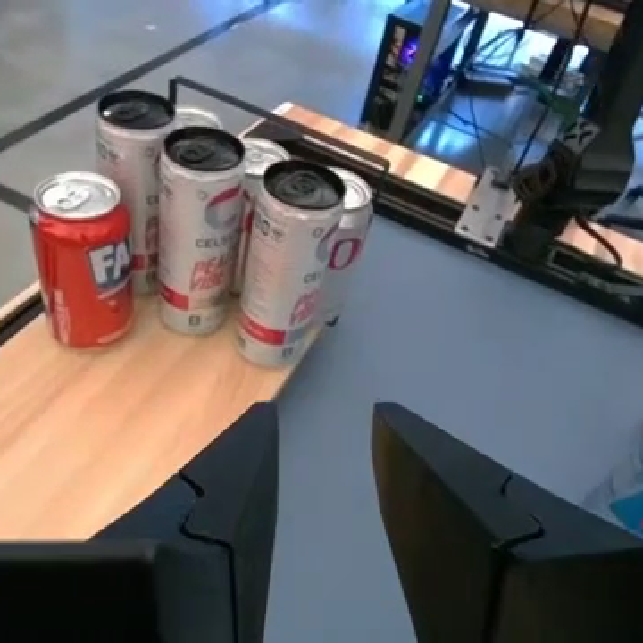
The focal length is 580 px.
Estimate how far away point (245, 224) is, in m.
0.442
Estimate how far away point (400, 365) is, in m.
0.557
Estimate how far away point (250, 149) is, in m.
0.476
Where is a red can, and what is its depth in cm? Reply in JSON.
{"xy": [81, 220], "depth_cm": 38.4}
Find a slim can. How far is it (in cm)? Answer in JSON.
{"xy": [200, 167], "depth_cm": 38.5}
